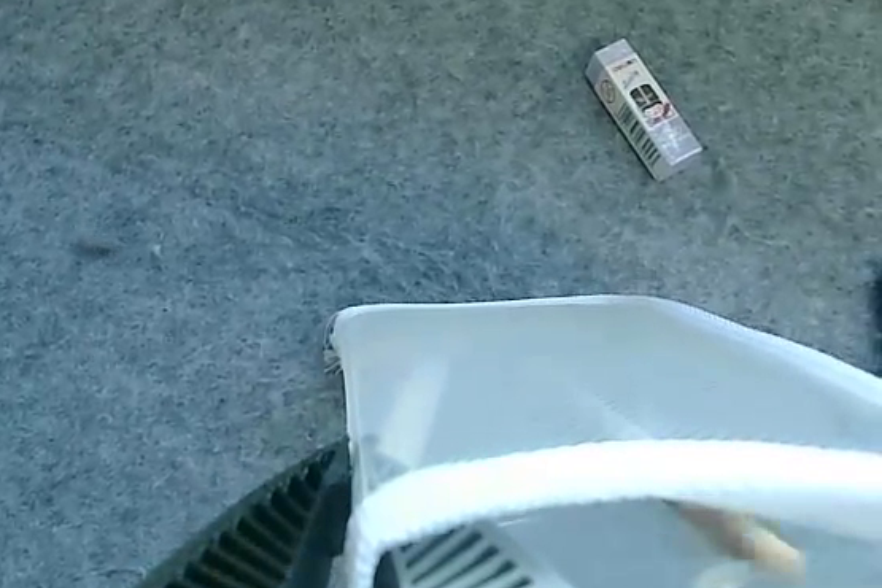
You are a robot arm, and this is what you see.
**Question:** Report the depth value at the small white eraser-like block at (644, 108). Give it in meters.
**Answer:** Estimated at 0.291 m.

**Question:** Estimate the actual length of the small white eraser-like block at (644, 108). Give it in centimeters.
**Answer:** Estimated 6.1 cm.

